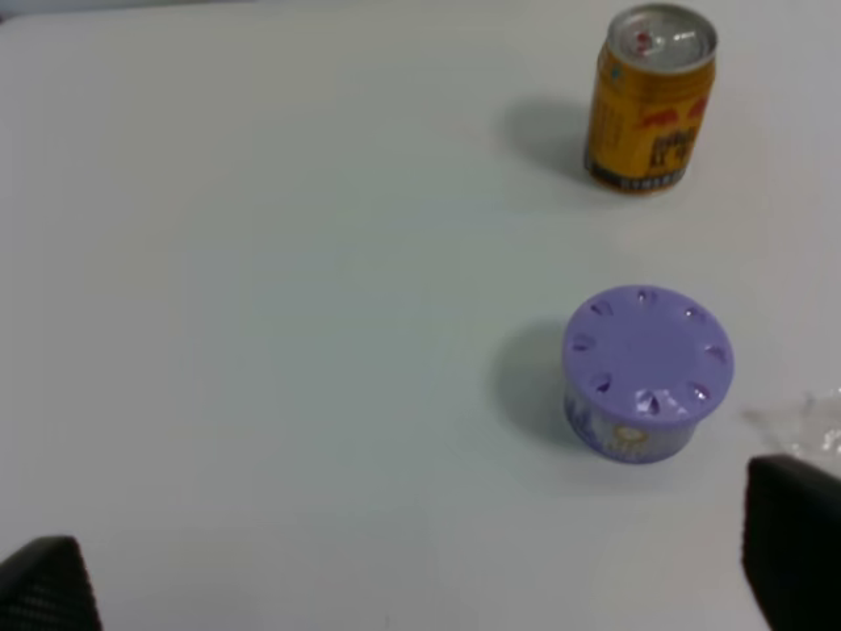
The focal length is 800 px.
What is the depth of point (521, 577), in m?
0.361
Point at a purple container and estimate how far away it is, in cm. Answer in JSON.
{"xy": [647, 372], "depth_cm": 36.5}
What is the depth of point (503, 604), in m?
0.354
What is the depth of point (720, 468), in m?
0.394
